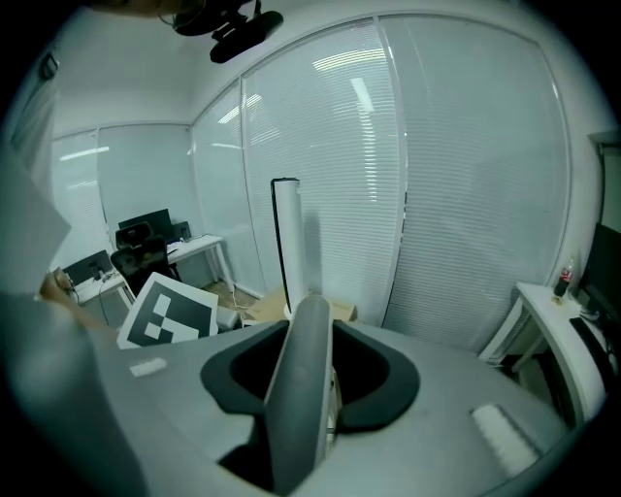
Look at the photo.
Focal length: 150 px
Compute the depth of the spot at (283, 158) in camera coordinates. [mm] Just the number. 919
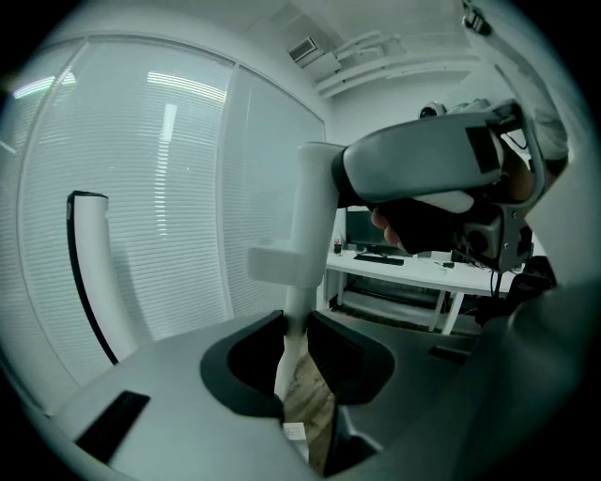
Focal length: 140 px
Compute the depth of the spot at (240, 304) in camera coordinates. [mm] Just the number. 873
